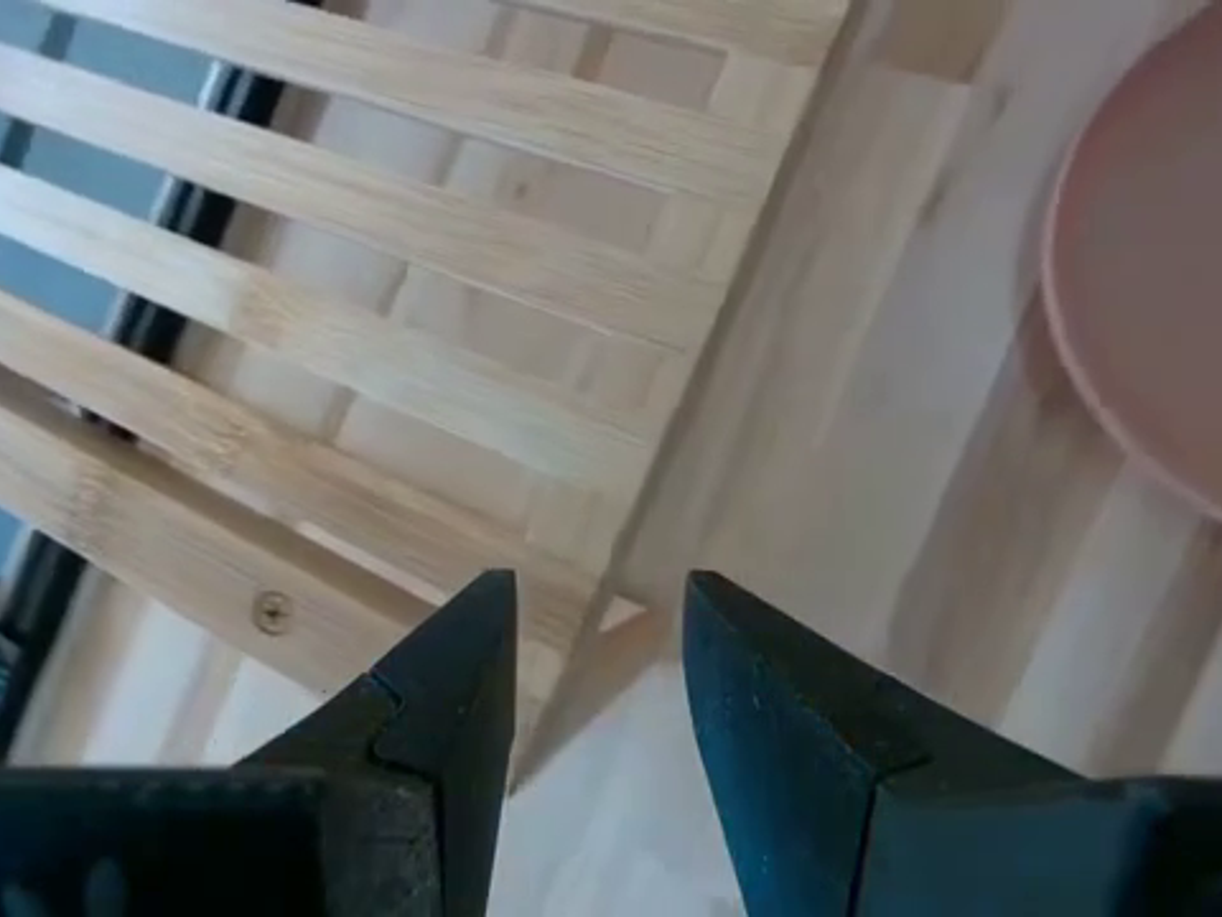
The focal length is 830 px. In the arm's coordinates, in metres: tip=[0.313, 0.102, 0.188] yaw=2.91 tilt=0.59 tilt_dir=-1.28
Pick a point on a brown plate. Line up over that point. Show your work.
Brown plate: at (1195, 245)
Where the gripper would land: (740, 600)
Error right in the image ≈ 0.148 m
Error up in the image ≈ 0.113 m
Image right, in the arm's axes = (cos(yaw), sin(yaw)) = (cos(2.91), sin(2.91)) = (-0.973, 0.230)
Image up, in the arm's axes = (-sin(yaw), cos(yaw)) = (-0.230, -0.973)
Move = error right × image right + error up × image up = 0.148 × (-0.973, 0.230) + 0.113 × (-0.230, -0.973) = (-0.170, -0.076) m
New position = tip + move = (0.313, 0.102) + (-0.170, -0.076) = (0.143, 0.026) m
Distance to move = √((-0.170)² + (-0.076)²) = 0.186 m
Already lined up (within 0.02 m)? 0.186 ≥ 0.02, so no
